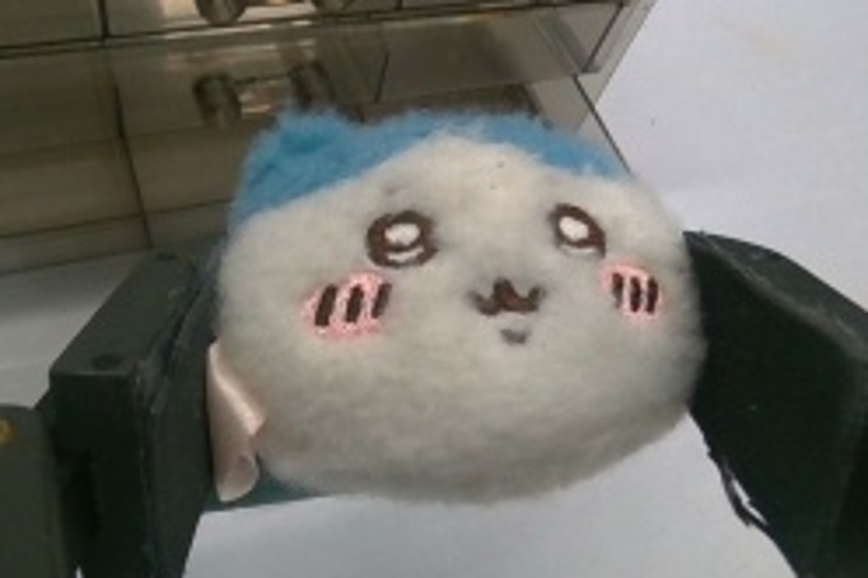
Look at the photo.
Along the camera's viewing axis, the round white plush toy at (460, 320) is 7.3 cm out.
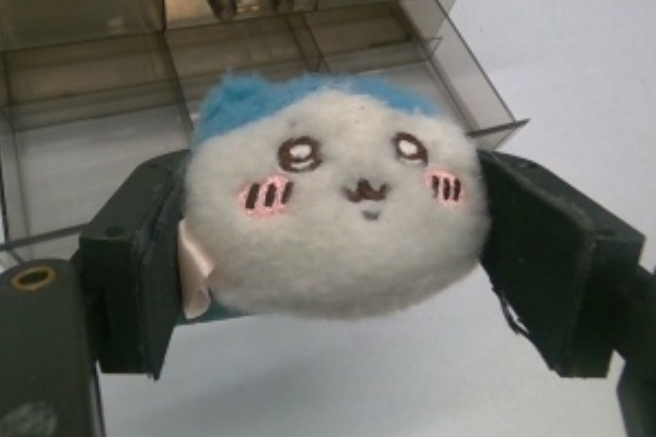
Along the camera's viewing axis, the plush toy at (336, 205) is 7.3 cm out.
